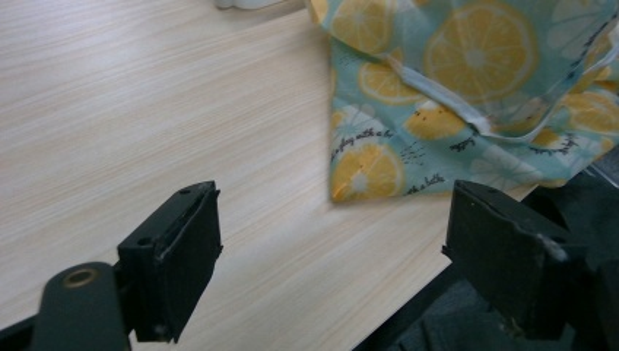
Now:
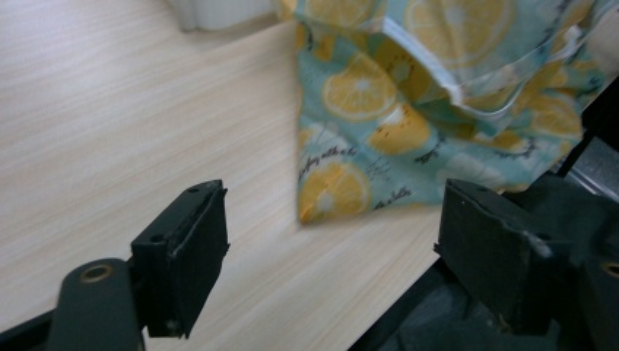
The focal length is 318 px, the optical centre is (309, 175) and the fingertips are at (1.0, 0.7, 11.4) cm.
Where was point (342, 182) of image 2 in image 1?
[377, 163]
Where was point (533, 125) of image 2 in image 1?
[571, 122]
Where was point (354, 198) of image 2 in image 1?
[388, 180]
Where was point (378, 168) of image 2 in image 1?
[413, 153]
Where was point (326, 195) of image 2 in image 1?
[360, 175]
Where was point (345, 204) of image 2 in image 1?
[378, 185]
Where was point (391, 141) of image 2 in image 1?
[428, 126]
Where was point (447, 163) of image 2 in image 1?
[483, 153]
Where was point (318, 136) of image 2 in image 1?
[353, 118]
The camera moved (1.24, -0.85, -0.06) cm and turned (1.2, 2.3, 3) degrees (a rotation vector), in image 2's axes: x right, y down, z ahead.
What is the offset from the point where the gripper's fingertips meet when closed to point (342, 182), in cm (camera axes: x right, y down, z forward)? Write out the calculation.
Same point in image 1: (377, 163)
Lens distortion: small
Corrected for the turn = (377, 163) rotated by (-1.2, -2.3, -3) degrees = (363, 167)
Parallax in x = 363 - 342 = 21 px
Pixels from centre = 363 - 309 = 54 px
Depth = (focal length * move right - pixels from centre * move ahead) / parallax = (318 * 1.24 - 54 * (-0.06)) / 21 = (394.32 - (-3.24)) / 21 = 397.56 / 21 = 18.9 cm
Right of the camera = (x - centre x) * depth / focal length = (342 - 309) * 18.9 / 318 = 2.0 cm
Down from the camera = (y - centre y) * depth / focal length = (182 - 175) * 18.9 / 318 = 0.4 cm
Offset = (right, down, depth) - fingertips = (2.0, 0.4, 18.9) - (1.0, 0.7, 11.4) = (1.0, -0.3, 7.5) cm
Would closing now pinch that exact spot? no
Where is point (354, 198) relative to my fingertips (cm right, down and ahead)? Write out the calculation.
Same point in image 1: (388, 180)
Lens distortion: small
Corrected for the turn = (388, 180) rotated by (-1.2, -2.3, -3) degrees = (375, 183)
Parallax in x = 375 - 354 = 21 px
Pixels from centre = 375 - 309 = 66 px
Depth = (focal length * move right - pixels from centre * move ahead) / parallax = (318 * 1.24 - 66 * (-0.06)) / 21 = (394.32 - (-3.96)) / 21 = 398.28 / 21 = 19.0 cm
Right of the camera = (x - centre x) * depth / focal length = (354 - 309) * 19.0 / 318 = 2.7 cm
Down from the camera = (y - centre y) * depth / focal length = (198 - 175) * 19.0 / 318 = 1.4 cm
Offset = (right, down, depth) - fingertips = (2.7, 1.4, 19.0) - (1.0, 0.7, 11.4) = (1.7, 0.7, 7.6) cm
Would closing now pinch that exact spot? no
